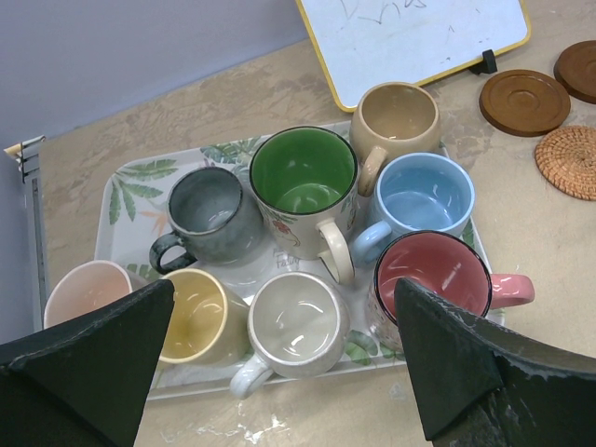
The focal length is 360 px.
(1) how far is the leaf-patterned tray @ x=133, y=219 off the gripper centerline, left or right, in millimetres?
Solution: 212 millimetres to the left
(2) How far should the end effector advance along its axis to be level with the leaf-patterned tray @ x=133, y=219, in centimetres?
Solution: 24.6 centimetres
